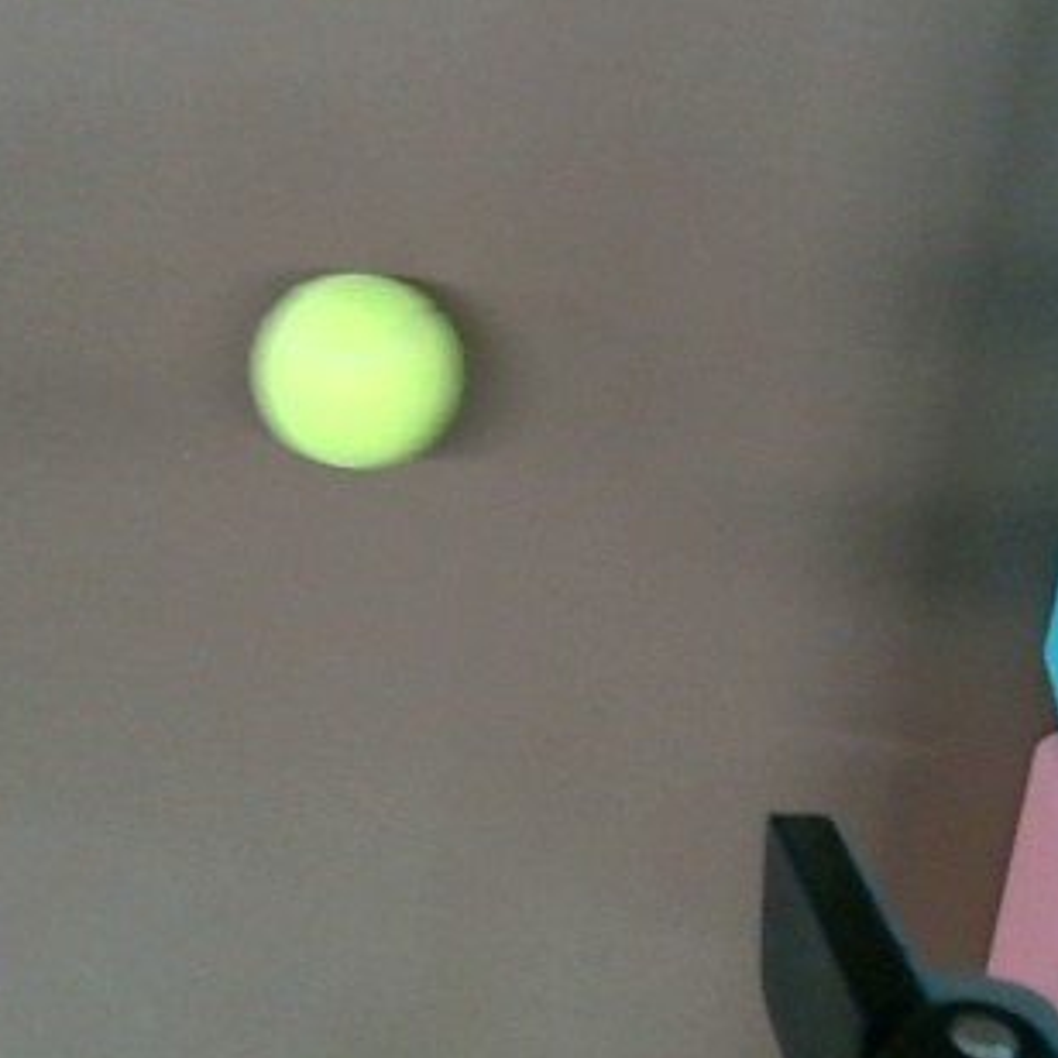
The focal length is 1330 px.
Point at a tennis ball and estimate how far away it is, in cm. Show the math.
Location: (352, 355)
Endpoints: (252, 370), (462, 370)
Span in the image = 462 - 252 = 210 px
Actual span ≈ 7.2 cm
Distance = focal length * actual span / span in the image = 1330 * 7.2 / 210 = 45.6 cm
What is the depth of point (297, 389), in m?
0.446
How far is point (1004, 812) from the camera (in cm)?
50.7
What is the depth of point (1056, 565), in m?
0.478
